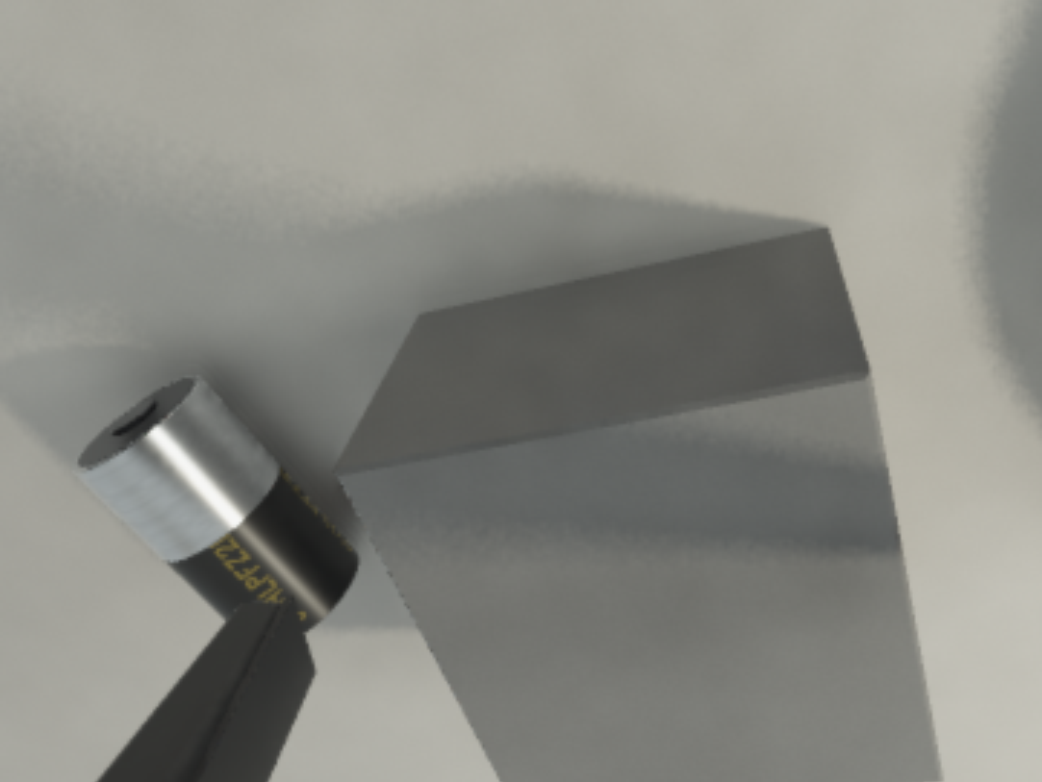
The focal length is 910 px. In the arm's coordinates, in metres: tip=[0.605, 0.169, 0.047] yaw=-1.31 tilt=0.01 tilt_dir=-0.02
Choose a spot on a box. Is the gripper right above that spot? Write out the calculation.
Box: at (653, 535)
Spot straight below the gripper: (700, 528)
Gap right in the image ~ -0.007 m
Gap up in the image ~ -0.002 m
Image right, in the arm's axes = (cos(yaw), sin(yaw)) = (cos(-1.31), sin(-1.31)) = (0.258, -0.966)
Image up, in the arm's axes = (-sin(yaw), cos(yaw)) = (0.966, 0.258)
Move = gap right * image right + gap up * image up = -0.007 * (0.258, -0.966) + (-0.002) * (0.966, 0.258) = (-0.004, 0.006) m
Target = tip + move = (0.605, 0.169) + (-0.004, 0.006) = (0.601, 0.175) m
Distance to move = sqrt((-0.004)**2 + 0.006**2) = 0.007 m
Lined up (within 0.02 m)? 0.007 < 0.02, so yes
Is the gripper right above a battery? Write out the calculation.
Battery: at (217, 503)
Spot straight below the gripper: (700, 528)
Gap right in the image ~ -0.087 m
Gap up in the image ~ -0.019 m, ignoring height (the point only appears above the landing spot because of the viewpoint)
Image right, in the arm's axes = (cos(yaw), sin(yaw)) = (cos(-1.31), sin(-1.31)) = (0.258, -0.966)
Image up, in the arm's axes = (-sin(yaw), cos(yaw)) = (0.966, 0.258)
Move = gap right * image right + gap up * image up = -0.087 * (0.258, -0.966) + (-0.019) * (0.966, 0.258) = (-0.041, 0.079) m
Target = tip + move = (0.605, 0.169) + (-0.041, 0.079) = (0.564, 0.248) m
Distance to move = sqrt((-0.041)**2 + 0.079**2) = 0.089 m
Lined up (within 0.02 m)? 0.089 >= 0.02, so no
